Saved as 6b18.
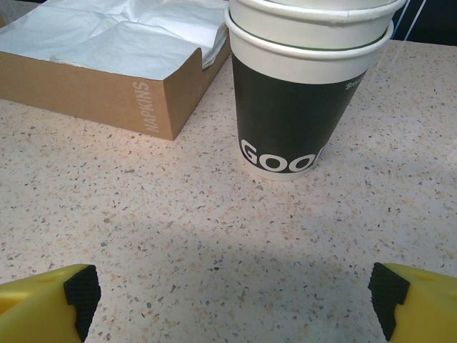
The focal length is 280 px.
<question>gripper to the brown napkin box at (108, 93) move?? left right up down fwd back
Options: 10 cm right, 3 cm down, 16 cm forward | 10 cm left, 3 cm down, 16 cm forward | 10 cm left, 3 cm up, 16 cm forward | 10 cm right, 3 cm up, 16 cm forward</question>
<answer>10 cm left, 3 cm up, 16 cm forward</answer>
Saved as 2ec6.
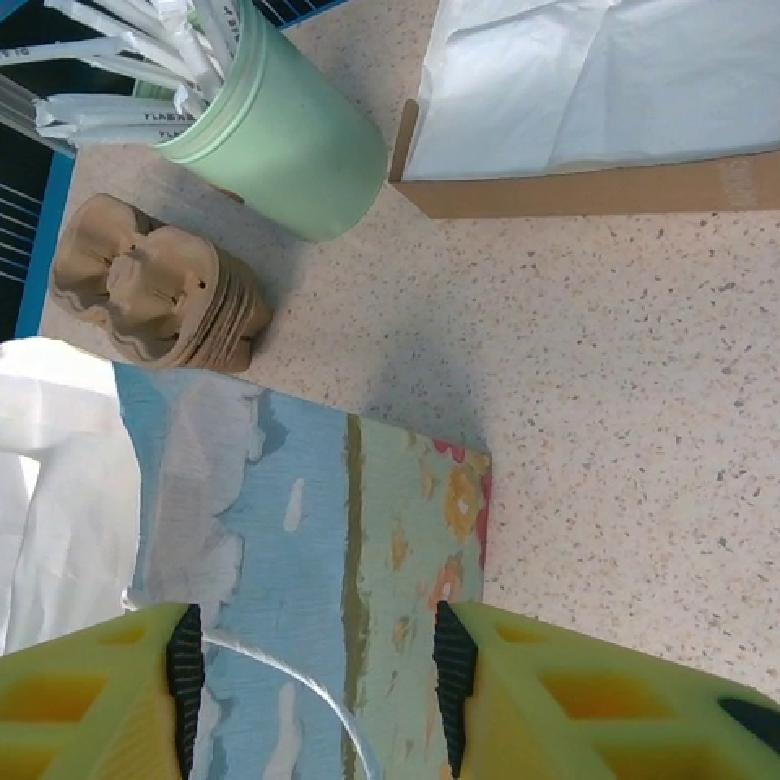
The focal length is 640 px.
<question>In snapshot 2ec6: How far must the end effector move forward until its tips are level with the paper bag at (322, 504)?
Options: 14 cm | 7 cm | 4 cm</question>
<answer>14 cm</answer>
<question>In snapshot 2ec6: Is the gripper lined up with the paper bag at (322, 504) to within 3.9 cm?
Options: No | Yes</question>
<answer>No</answer>
